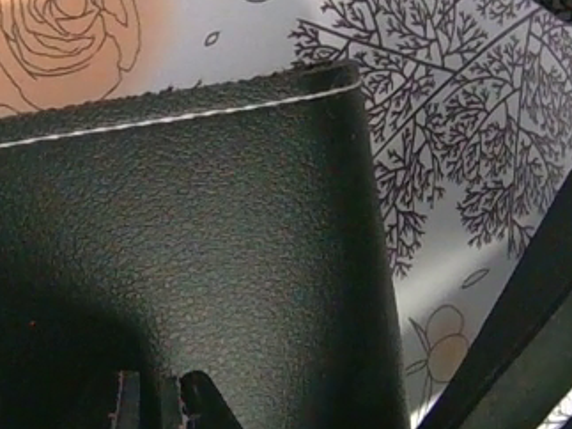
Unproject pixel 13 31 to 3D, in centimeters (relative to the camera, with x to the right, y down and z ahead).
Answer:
(-3.7, -2.5, 9.9)

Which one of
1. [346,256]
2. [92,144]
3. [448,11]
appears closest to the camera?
[92,144]

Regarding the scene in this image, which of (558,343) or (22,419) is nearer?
(22,419)

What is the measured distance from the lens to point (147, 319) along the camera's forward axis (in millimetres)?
100

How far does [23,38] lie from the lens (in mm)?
100

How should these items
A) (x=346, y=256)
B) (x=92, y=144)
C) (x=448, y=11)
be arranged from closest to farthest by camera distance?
(x=92, y=144)
(x=346, y=256)
(x=448, y=11)

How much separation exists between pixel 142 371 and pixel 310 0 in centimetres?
6.6

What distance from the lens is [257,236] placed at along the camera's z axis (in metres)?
0.11

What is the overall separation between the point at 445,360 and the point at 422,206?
3.1cm

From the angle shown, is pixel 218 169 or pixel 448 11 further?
pixel 448 11

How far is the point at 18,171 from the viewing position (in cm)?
8.9

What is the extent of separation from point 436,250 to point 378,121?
2.9 cm

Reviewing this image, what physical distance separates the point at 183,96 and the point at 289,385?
0.147ft

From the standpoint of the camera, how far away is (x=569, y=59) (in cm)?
16.8

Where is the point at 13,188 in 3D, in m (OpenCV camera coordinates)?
(-0.033, -0.003, 0.089)

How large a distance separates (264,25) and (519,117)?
63 millimetres

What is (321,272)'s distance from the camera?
116mm

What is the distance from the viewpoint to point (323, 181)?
0.11 metres

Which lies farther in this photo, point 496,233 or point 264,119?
point 496,233

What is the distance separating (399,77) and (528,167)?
0.04 m

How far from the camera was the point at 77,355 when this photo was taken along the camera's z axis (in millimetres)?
96

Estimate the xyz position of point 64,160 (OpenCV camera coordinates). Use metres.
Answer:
(-0.027, -0.007, 0.092)

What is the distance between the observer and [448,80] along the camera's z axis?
0.15 meters
